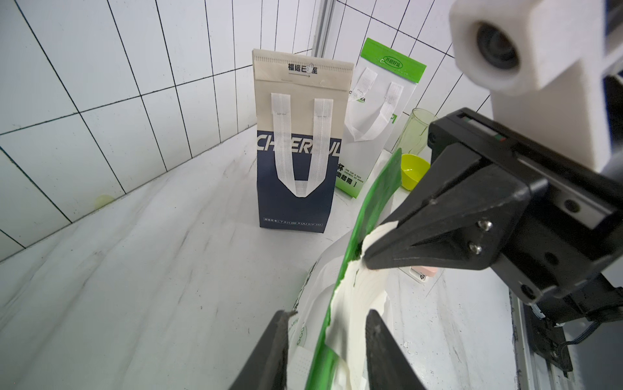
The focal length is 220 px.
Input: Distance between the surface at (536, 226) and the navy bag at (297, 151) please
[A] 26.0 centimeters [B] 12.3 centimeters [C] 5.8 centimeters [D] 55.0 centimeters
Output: [A] 26.0 centimeters
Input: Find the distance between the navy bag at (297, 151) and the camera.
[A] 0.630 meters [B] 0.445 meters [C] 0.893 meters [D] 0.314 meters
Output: [D] 0.314 meters
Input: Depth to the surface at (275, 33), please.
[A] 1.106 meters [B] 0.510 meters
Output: [B] 0.510 meters
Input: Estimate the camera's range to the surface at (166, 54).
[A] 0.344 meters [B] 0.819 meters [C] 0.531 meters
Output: [A] 0.344 meters
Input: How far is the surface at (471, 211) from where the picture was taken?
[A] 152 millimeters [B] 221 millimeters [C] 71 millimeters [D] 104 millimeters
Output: [D] 104 millimeters
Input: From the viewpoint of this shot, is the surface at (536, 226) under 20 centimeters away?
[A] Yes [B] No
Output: [A] Yes
